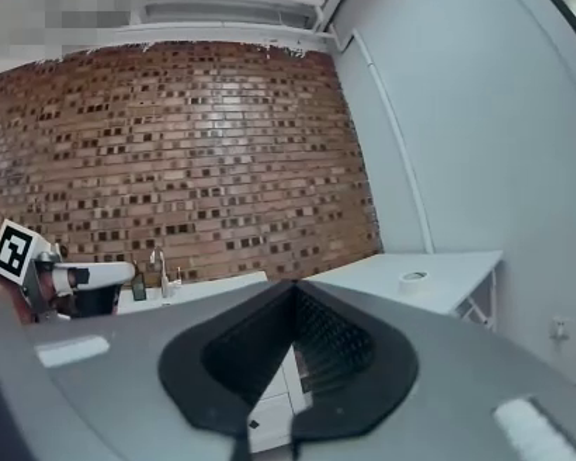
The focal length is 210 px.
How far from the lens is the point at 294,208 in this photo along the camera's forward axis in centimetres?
126.5

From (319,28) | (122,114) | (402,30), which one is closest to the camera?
(402,30)

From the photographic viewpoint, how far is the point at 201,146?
1116 mm

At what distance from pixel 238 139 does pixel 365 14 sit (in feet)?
4.158

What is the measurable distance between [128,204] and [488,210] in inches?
68.54

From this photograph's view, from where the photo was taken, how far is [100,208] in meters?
0.954

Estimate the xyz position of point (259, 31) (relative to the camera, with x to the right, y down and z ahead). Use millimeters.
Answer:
(-245, -1502, 1178)

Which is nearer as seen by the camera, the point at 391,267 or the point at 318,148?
the point at 391,267

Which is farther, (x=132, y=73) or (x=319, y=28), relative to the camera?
(x=319, y=28)

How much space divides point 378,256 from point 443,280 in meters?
0.688

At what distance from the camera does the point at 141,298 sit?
92.8 centimetres

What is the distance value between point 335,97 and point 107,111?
5.232ft

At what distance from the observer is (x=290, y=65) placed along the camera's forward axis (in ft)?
4.251

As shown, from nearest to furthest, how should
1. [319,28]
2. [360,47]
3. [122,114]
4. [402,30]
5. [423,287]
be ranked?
[423,287] < [402,30] < [122,114] < [360,47] < [319,28]

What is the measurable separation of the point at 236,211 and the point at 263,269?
1.151ft

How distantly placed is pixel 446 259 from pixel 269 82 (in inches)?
59.68

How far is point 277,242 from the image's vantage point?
1.229 meters

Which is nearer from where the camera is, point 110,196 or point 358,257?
point 110,196

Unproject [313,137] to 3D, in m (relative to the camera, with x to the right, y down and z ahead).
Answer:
(0.175, -0.622, 1.322)

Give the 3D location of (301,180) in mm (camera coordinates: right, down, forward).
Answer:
(82, -305, 1284)

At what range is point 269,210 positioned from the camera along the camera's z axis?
1222 mm

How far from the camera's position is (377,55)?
0.997 m

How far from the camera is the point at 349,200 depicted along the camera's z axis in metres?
1.374
